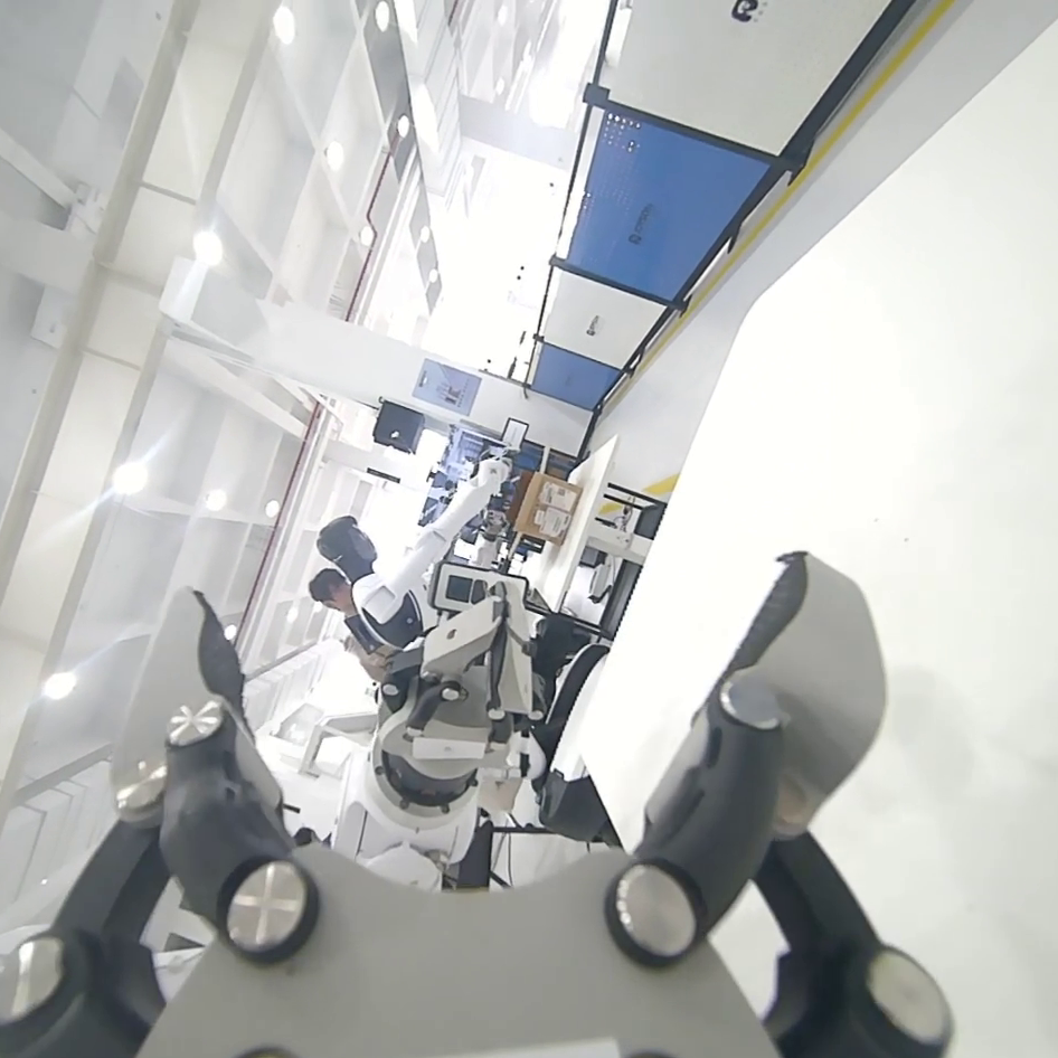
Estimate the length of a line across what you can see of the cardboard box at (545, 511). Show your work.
Actual span ≈ 22.8 cm
Edge pixels: (537, 537), (557, 479)
Span in pixels = sqrt((557 - 537)^2 + (537 - 479)^2) = 61 px
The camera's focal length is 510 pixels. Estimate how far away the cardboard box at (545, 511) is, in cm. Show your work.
Depth = focal length * actual span / span in pixels = 510 * 22.8 / 61 = 190.6 cm
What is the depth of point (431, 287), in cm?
573.2
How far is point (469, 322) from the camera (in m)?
5.63
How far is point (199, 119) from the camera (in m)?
3.38
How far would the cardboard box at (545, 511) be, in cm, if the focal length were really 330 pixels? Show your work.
Depth = focal length * actual span / span in pixels = 330 * 22.8 / 61 = 123.3 cm
